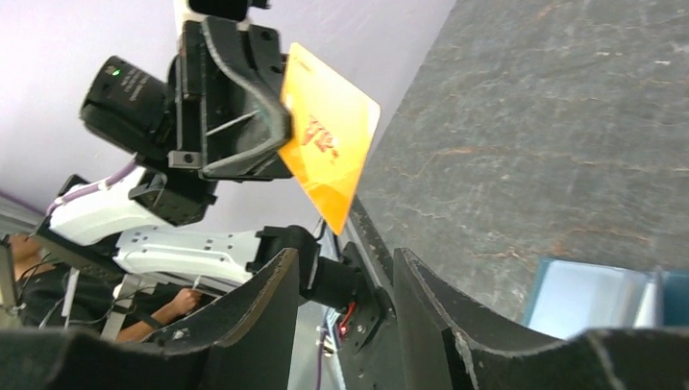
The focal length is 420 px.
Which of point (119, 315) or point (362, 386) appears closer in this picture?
point (362, 386)

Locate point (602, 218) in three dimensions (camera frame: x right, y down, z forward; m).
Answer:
(0.181, 0.017, 0.286)

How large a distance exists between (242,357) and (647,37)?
379mm

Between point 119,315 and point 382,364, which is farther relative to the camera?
point 119,315

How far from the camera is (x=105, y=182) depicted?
17.90 inches

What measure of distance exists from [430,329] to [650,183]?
0.861 feet

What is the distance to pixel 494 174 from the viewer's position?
41.7cm

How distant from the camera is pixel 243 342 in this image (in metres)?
0.071

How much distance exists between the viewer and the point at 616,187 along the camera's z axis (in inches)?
11.29

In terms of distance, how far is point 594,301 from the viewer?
25.3 cm

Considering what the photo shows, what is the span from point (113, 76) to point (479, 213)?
0.334 m

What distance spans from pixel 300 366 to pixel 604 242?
513 millimetres

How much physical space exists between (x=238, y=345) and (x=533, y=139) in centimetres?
37.9

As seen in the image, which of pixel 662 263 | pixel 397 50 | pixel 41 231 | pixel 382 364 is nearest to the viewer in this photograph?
pixel 662 263

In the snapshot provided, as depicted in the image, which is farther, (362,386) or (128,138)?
(362,386)

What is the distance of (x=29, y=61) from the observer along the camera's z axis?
675mm

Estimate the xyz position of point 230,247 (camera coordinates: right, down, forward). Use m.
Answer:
(-0.147, 0.068, 0.533)

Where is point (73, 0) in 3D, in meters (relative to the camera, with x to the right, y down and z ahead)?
(-0.423, -0.304, 0.657)

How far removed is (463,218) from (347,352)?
0.234 meters

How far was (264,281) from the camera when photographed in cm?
10.6

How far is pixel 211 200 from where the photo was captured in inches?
15.32

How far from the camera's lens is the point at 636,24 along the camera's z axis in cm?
33.1

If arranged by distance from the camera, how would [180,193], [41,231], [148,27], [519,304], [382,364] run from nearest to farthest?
[519,304] → [180,193] → [382,364] → [41,231] → [148,27]
